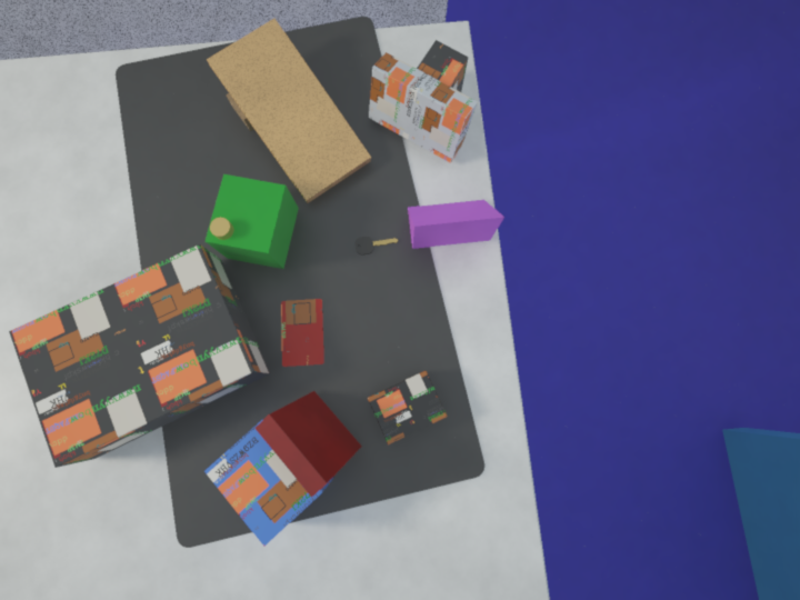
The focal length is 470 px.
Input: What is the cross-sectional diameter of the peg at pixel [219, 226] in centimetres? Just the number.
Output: 2.3
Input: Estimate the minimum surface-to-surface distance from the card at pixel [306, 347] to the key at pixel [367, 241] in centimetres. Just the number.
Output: 7.9
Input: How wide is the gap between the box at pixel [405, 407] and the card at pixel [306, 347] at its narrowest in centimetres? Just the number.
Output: 7.3
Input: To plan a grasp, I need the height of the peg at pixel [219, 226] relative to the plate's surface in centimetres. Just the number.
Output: 1.3
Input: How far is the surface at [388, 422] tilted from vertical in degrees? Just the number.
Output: 90
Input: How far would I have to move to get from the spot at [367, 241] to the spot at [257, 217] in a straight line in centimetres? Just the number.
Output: 14.6
